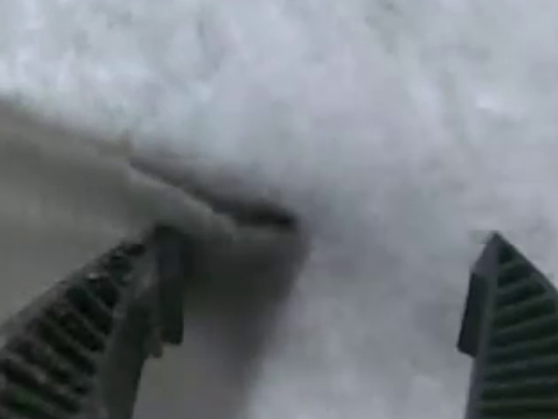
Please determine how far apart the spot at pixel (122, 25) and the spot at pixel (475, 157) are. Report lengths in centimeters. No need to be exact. It's about 6 centimeters.
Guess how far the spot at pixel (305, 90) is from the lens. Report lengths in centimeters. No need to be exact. 12 centimeters from the camera.
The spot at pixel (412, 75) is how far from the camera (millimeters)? The camera is 118 millimeters from the spot at pixel (412, 75).
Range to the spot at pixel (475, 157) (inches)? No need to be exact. It's roughly 5 inches from the lens.
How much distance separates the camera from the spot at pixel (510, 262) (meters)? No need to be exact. 0.12 meters from the camera.
